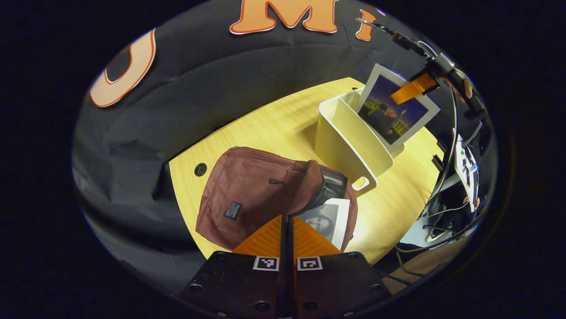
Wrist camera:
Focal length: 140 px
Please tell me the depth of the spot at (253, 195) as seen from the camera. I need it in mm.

316 mm

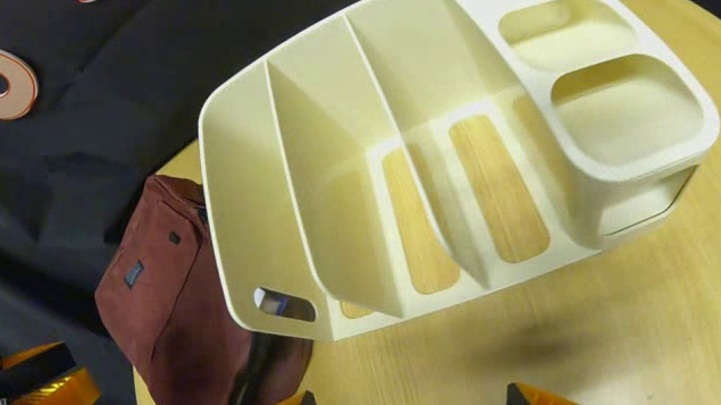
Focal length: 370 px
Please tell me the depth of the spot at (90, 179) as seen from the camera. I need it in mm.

583 mm

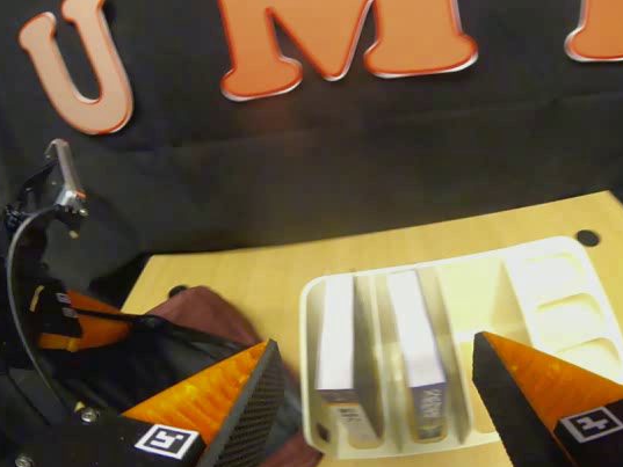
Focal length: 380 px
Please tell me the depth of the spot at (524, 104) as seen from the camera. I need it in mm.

465 mm

